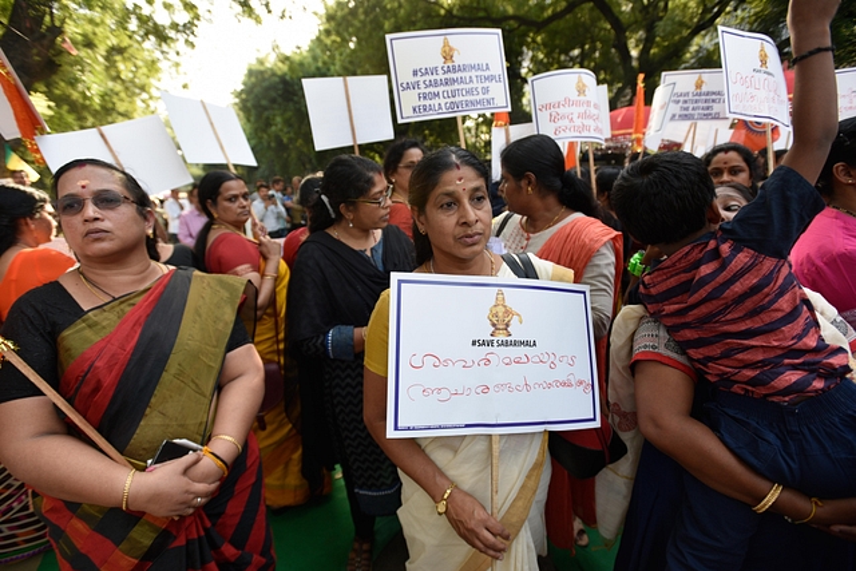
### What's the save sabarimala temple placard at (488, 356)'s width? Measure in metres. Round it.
0.4

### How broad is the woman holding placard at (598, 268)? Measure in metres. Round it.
0.4

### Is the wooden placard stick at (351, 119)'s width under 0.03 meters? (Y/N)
Y

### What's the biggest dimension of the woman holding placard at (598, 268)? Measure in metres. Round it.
1.3

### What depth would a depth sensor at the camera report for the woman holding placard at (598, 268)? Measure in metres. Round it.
1.5

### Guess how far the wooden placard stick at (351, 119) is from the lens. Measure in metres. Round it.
2.3

